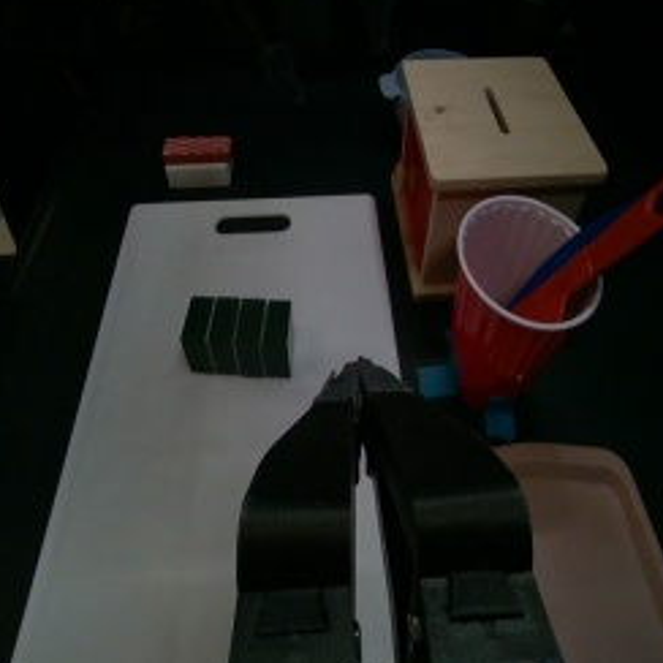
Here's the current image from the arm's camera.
Q1. If you stretched a string from the surface at (x=588, y=539) straight to the surface at (x=607, y=232), how long would it be?
A1. 17.0 centimeters

Q2. the depth at the surface at (x=623, y=221)?
A2. 25.3 centimeters

Q3. Which one is less deep in the scene, the surface at (x=235, y=283) or the surface at (x=183, y=112)?
A3. the surface at (x=235, y=283)

Q4. Which is nearer to us in this shot, the surface at (x=588, y=539) or the surface at (x=607, y=232)?
A4. the surface at (x=607, y=232)

Q5. I'd like the distance from the camera to the surface at (x=487, y=623).
A5. 6.8 centimeters

